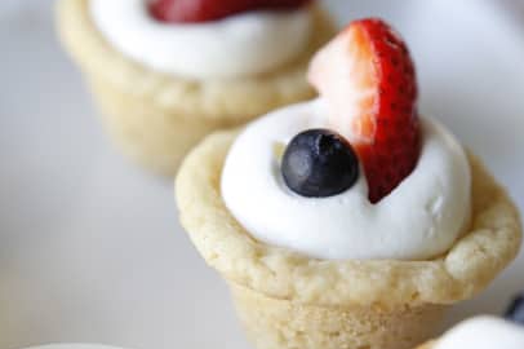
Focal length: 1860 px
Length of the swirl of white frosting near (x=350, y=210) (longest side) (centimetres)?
approx. 3.4 cm
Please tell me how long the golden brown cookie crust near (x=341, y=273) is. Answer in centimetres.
approx. 4.3 cm
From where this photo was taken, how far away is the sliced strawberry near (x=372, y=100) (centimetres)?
approx. 25.1 cm
